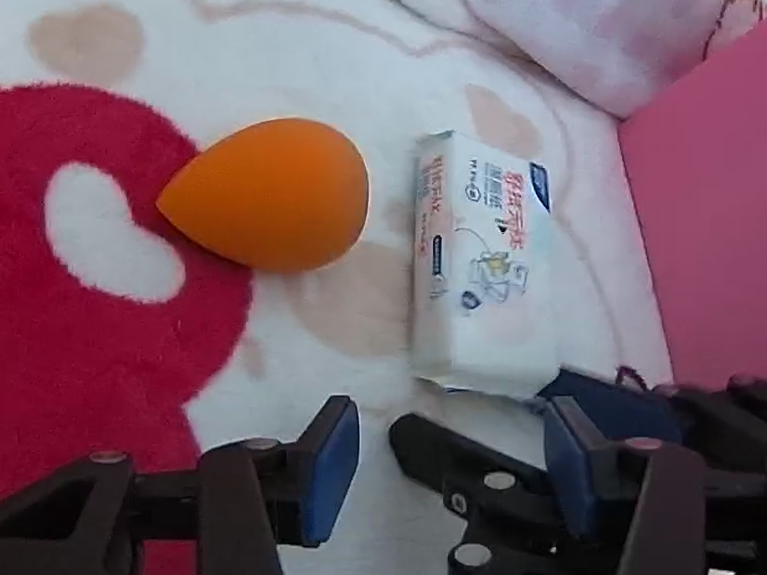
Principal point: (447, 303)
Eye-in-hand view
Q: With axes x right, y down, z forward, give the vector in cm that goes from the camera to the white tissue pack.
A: (1.1, 0.1, 20.9)
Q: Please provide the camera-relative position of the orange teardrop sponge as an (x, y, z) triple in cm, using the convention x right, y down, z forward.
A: (-4.3, -1.4, 16.4)
